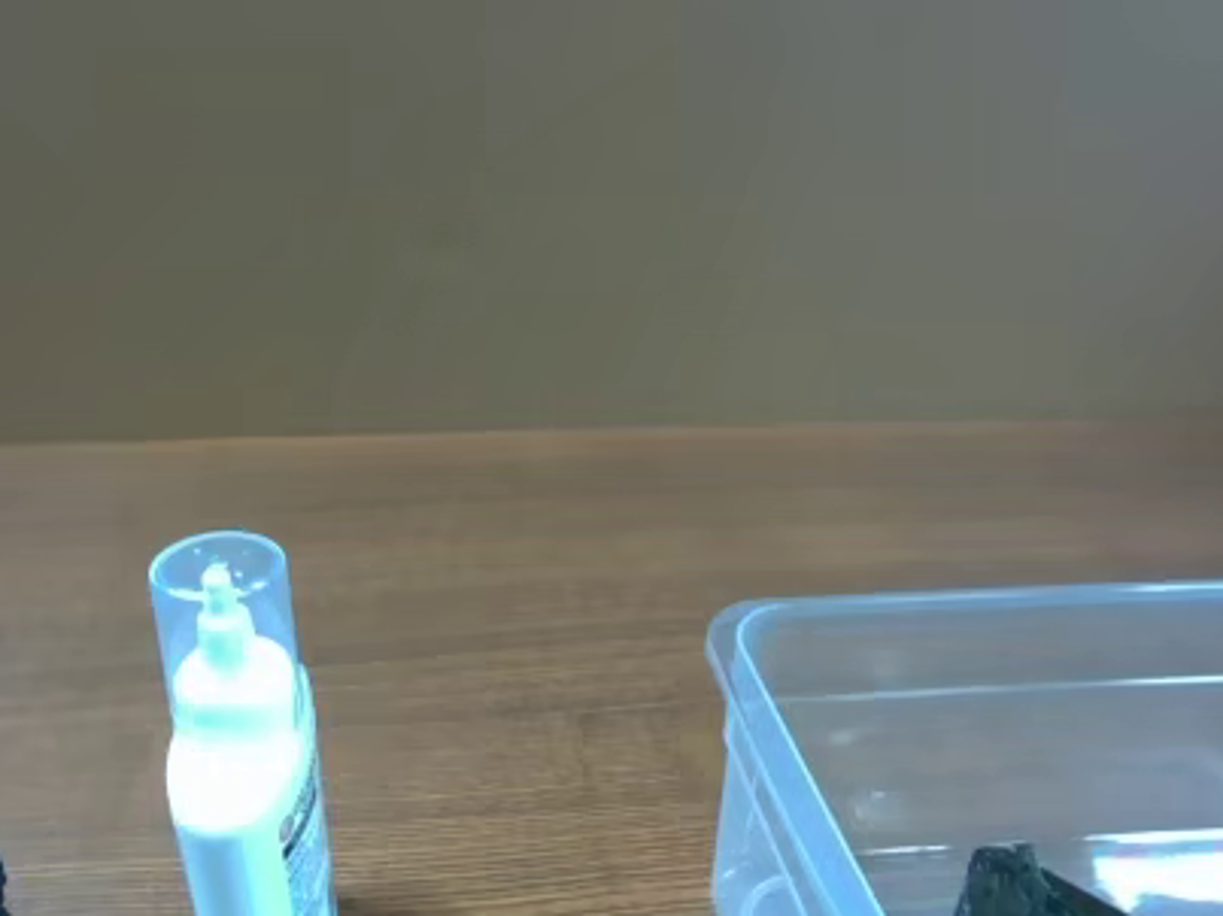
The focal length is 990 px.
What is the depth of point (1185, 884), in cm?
30.7
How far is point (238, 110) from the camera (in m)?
0.506
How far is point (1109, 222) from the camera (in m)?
0.572
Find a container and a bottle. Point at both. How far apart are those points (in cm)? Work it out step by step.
Container: at (1191, 732), depth ≈ 30.0 cm
Bottle: at (247, 777), depth ≈ 20.4 cm
Difference across the image ≈ 26.6 cm
Depth difference = 30.0 − 20.4 = 9.6 cm
Straight-line distance = √(difference across the image² + depth difference²) = √(26.6² + 9.6²) = 28.3 cm
